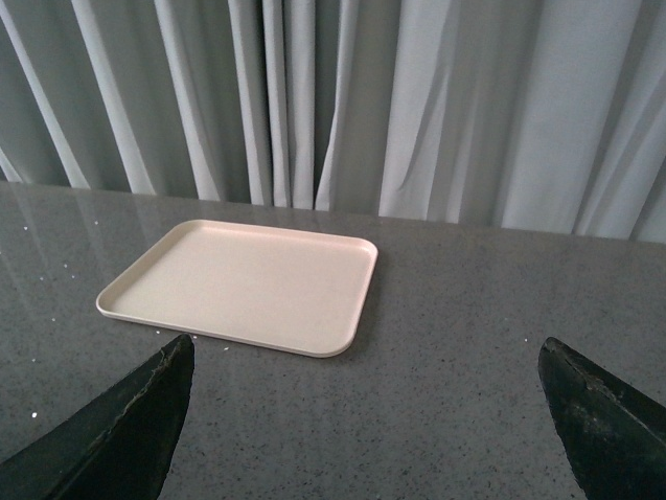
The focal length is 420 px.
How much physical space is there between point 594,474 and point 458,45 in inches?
20.25

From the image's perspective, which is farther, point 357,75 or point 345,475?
point 357,75

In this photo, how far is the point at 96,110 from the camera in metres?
0.74

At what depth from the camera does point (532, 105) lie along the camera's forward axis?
0.54m

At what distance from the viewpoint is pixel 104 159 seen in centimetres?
79.9

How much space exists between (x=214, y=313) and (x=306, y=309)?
106 mm

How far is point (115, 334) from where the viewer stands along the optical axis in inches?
17.84

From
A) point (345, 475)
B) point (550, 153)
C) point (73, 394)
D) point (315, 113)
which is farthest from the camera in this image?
point (315, 113)

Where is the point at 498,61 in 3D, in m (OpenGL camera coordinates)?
(0.210, 0.240, -0.528)

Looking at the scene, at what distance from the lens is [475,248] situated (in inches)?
23.69

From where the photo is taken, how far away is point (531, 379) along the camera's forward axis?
15.49 inches

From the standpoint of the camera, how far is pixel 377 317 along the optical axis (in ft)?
1.55

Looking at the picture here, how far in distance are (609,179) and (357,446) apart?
48.8cm

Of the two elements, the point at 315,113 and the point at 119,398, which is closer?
the point at 119,398

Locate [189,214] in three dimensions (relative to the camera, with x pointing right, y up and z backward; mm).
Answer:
(-243, 59, -705)

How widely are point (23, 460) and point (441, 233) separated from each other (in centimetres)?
61.9

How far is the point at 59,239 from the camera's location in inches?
25.12

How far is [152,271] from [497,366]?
1.436ft

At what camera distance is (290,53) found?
1.876 feet

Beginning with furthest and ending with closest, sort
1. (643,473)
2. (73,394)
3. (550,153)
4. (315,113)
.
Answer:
(315,113), (550,153), (73,394), (643,473)

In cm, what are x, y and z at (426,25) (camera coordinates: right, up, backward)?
(10.8, 26.1, -48.4)

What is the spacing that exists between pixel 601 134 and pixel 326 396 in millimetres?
481

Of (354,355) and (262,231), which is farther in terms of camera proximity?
(262,231)
